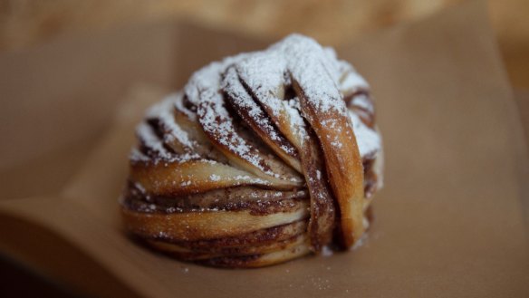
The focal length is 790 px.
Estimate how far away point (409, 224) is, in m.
0.332
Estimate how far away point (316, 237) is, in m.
0.293
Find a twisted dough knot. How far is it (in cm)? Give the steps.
Pixel: (256, 158)
Edges: (126, 222), (372, 106)
Size in the image = √((372 − 126)² + (222 − 106)²) = 272 px
Physical size ≈ 10.0 cm
Depth = focal length × physical size ÷ size in the image = 790 × 10.0 ÷ 272 = 29.0 cm
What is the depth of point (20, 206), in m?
0.319
